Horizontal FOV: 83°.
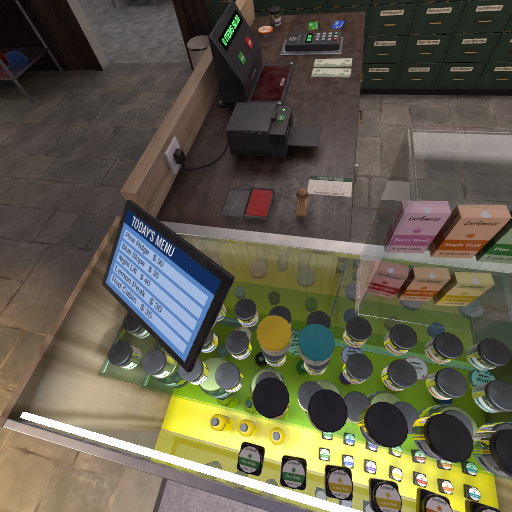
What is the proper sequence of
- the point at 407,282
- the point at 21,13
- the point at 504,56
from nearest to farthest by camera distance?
the point at 407,282 → the point at 504,56 → the point at 21,13

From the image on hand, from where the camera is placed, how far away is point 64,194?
92.70 inches

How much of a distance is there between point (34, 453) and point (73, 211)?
62.30 inches

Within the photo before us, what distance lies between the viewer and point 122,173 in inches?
94.87

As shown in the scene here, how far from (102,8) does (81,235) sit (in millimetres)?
4681

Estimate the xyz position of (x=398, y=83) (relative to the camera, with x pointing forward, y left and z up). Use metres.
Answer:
(2.405, -1.182, 1.431)

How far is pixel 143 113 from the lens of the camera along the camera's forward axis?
285.4 centimetres

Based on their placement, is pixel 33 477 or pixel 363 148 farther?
pixel 363 148

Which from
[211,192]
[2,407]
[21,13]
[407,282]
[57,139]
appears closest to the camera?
[407,282]

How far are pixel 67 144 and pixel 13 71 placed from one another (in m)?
1.250

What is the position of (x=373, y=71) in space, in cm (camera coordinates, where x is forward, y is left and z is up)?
(237.0, -96.0, 150.8)

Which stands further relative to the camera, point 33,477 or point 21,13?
point 21,13

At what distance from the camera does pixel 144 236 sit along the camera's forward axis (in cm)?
50.9

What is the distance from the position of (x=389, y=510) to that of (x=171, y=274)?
18.37 inches

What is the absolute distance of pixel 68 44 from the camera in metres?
3.280

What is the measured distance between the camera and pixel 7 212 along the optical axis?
7.608 feet

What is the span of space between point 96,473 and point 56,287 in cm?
112.2

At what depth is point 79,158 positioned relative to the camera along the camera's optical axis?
2.587 m

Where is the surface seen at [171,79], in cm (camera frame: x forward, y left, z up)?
(314.7, 91.7, 191.6)

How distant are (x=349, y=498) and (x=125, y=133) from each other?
3.051 metres

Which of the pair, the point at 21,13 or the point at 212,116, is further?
the point at 21,13

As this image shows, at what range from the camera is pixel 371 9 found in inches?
80.44

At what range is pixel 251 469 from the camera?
1.467 feet
